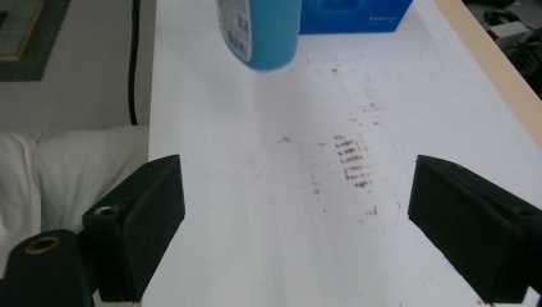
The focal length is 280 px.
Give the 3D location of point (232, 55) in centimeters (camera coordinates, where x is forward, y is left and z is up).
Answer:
(40.5, 5.6, 14.2)

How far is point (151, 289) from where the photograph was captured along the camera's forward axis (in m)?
0.252

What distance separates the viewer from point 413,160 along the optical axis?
0.344m

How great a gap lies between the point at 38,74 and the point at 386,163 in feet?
4.584

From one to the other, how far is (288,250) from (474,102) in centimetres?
35.0

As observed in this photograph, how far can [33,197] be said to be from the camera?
387 mm

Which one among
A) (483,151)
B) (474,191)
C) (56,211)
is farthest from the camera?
(56,211)

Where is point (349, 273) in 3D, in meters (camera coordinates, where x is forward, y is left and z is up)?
(0.273, -0.078, -0.118)

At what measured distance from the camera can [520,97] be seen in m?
0.426

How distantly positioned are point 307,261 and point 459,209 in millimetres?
220

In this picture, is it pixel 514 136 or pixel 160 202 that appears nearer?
pixel 160 202

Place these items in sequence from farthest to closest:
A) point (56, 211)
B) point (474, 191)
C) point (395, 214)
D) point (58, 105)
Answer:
point (58, 105)
point (56, 211)
point (395, 214)
point (474, 191)

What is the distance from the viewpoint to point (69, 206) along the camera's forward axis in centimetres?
42.2

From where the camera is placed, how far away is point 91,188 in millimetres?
432

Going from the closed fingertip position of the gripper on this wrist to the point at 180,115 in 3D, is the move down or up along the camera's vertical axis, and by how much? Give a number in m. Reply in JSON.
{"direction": "up", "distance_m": 0.053}

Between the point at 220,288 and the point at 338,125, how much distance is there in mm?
233

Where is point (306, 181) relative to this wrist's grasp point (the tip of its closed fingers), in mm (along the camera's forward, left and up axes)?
(206, -32, -25)

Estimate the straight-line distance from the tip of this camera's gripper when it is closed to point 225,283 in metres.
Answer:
0.194

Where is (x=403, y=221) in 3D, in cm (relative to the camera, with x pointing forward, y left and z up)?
(30.4, -14.6, -7.6)

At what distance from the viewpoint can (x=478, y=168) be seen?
1.139 ft

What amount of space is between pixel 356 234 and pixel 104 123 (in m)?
1.079

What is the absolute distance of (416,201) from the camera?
0.095 meters

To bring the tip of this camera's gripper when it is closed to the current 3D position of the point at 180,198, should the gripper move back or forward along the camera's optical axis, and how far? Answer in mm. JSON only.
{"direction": "back", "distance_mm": 18}

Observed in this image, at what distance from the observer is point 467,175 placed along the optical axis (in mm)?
80

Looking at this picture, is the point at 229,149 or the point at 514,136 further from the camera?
the point at 514,136

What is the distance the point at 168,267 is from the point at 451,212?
9.97 inches

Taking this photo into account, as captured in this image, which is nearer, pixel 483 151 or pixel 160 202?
pixel 160 202
